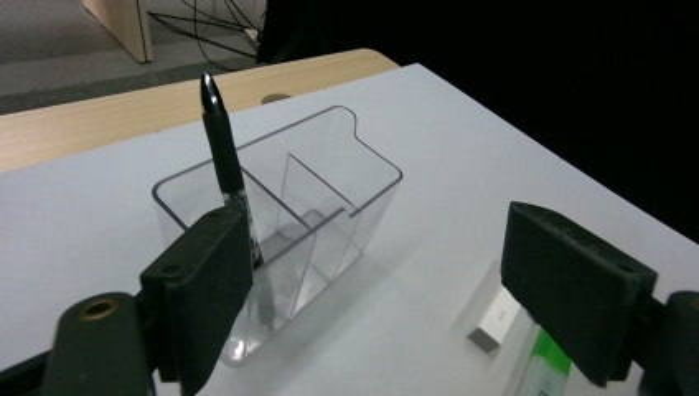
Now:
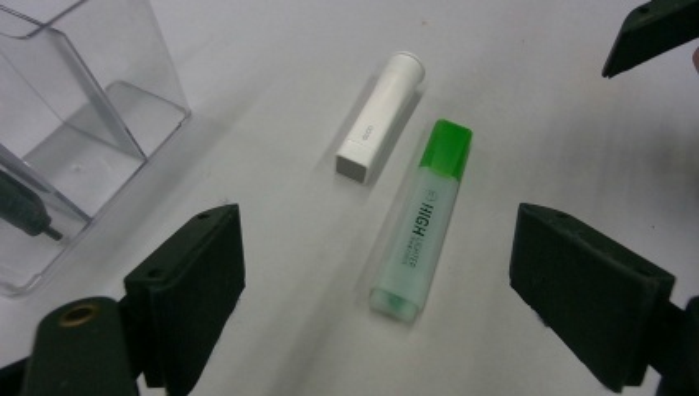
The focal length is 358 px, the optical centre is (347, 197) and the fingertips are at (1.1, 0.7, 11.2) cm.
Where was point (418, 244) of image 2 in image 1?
out of view
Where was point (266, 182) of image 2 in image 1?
[413, 328]
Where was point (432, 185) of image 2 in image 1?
[549, 377]
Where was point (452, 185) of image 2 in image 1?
[563, 380]
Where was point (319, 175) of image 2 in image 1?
[453, 335]
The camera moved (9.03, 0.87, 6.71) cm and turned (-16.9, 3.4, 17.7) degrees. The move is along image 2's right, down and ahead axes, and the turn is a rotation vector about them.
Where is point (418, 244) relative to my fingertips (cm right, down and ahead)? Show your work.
In image 1: out of view, so can't triangulate
Depth by eye ≈ 17.3 cm
Right of the camera = (x - centre x) · depth / focal length = (418 - 347) · 17.3 / 358 = 3.4 cm
Down from the camera = (y - centre y) · depth / focal length = (244 - 197) · 17.3 / 358 = 2.3 cm
From the fingertips = (right, down, depth) - fingertips = (3.4, 2.3, 17.3) - (1.1, 0.7, 11.2) = (2.3, 1.6, 6.1) cm
If I closed now, would that point be between the fingertips? no
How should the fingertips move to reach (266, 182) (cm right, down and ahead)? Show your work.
In image 1: (413, 328)
Lens distortion: small
Corrected for the turn = (413, 328) rotated by (16.9, -3.4, -17.7) degrees = (407, 197)
Disparity in x = 407 - 266 = 141 px
Pixels from centre = 407 - 347 = 60 px
Depth = (focal length · move right - pixels from centre · move ahead) / disparity = (358 · 9.03 - 60 · 6.71) / 141 = (3232.74 - 402.6) / 141 = 2830.14 / 141 = 20.1 cm
Right of the camera = (x - centre x) · depth / focal length = (266 - 347) · 20.1 / 358 = -4.5 cm
Down from the camera = (y - centre y) · depth / focal length = (182 - 197) · 20.1 / 358 = -0.8 cm
From the fingertips = (right, down, depth) - fingertips = (-4.5, -0.8, 20.1) - (1.1, 0.7, 11.2) = (-5.6, -1.5, 8.9) cm
If I closed now, would that point be between the fingertips? no
